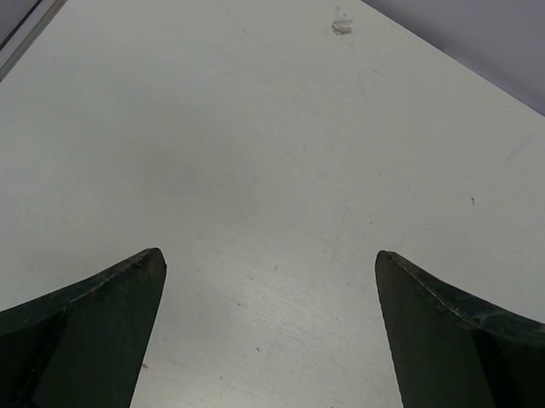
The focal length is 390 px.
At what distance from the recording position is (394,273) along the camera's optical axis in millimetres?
126

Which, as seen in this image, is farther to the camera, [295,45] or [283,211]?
[295,45]

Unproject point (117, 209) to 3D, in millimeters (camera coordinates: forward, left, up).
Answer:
(382, 150, -5)

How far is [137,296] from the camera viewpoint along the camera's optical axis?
12.7cm

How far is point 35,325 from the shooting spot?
0.077m

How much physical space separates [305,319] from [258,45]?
1.021 feet

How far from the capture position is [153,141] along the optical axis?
0.405m

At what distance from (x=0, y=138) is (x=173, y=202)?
0.561 ft

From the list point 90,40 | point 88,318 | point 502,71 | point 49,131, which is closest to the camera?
point 88,318

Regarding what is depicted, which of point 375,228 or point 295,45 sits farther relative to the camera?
point 295,45

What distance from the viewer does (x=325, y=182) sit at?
43.4 centimetres

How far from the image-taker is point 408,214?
0.447m

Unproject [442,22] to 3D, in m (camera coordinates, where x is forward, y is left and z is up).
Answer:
(0.485, -0.213, 0.227)

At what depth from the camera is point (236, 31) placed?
0.453 m

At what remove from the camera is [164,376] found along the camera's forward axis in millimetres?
356

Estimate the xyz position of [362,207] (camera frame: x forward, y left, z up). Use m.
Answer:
(0.436, -0.101, -0.004)

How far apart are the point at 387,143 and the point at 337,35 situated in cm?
14.8

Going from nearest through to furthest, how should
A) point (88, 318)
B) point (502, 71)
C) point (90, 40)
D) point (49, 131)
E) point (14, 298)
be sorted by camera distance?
1. point (88, 318)
2. point (14, 298)
3. point (49, 131)
4. point (90, 40)
5. point (502, 71)

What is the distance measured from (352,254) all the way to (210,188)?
6.55 inches

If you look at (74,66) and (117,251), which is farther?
(74,66)

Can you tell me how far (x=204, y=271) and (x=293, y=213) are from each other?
4.34 inches

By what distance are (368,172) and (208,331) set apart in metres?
0.245

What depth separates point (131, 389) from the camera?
4.81 inches
